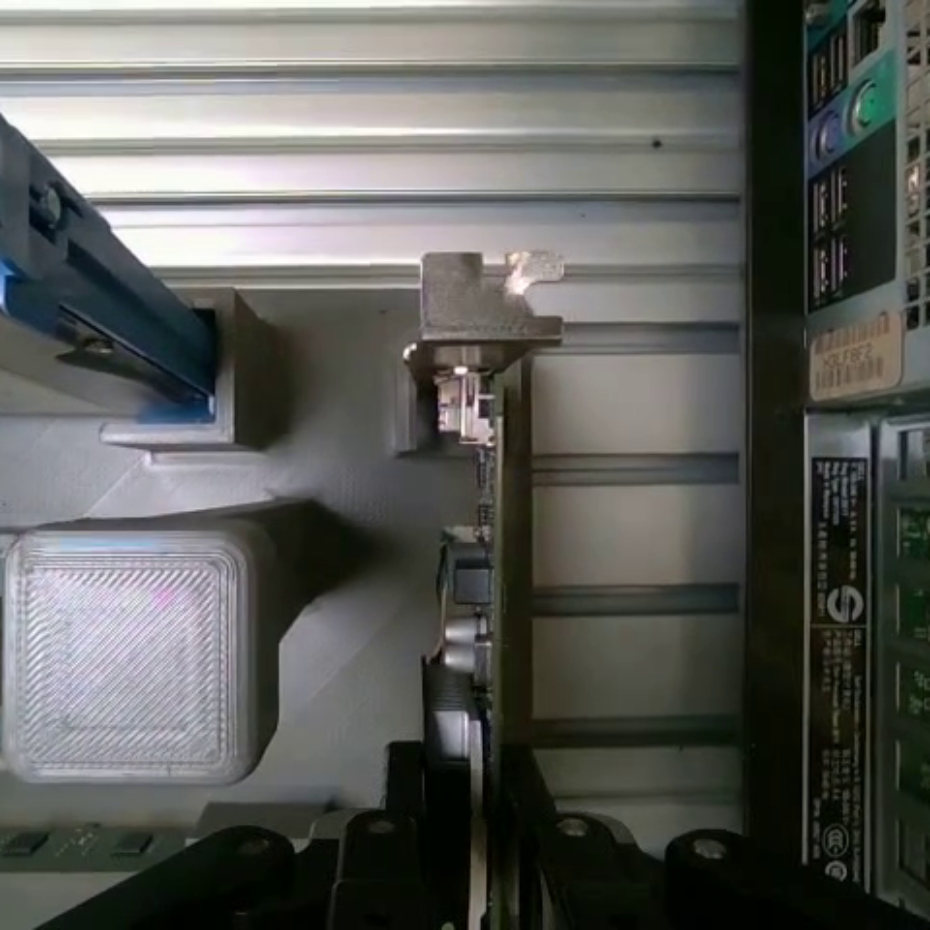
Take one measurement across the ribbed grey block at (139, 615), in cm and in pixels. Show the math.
Actual size ≈ 2.8 cm
Endpoints: (139, 522), (139, 783)
Apparent size = 783 − 522 = 261 px
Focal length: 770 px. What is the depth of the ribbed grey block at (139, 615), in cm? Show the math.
Depth = focal length × actual size / apparent size = 770 × 2.8 / 261 = 8.3 cm
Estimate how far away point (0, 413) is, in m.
0.212
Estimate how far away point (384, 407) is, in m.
0.222
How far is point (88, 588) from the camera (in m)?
0.081
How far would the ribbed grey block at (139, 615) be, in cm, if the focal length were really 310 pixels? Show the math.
Depth = focal length × actual size / apparent size = 310 × 2.8 / 261 = 3.3 cm
